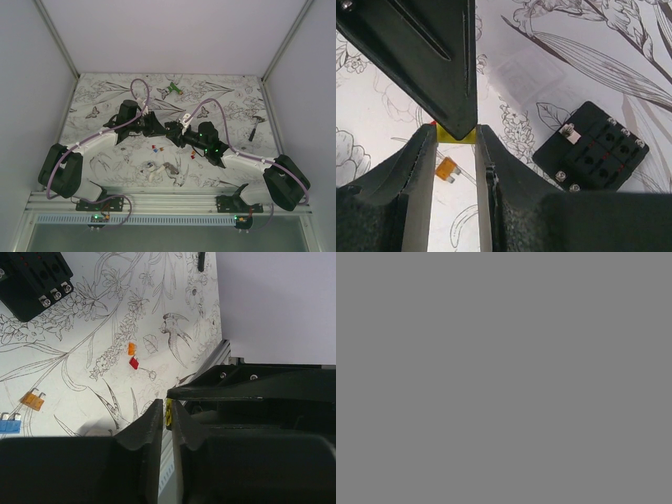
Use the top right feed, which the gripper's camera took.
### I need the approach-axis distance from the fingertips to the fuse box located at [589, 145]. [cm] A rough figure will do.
6 cm

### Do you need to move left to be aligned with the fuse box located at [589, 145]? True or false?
false

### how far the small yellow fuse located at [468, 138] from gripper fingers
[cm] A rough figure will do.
1 cm

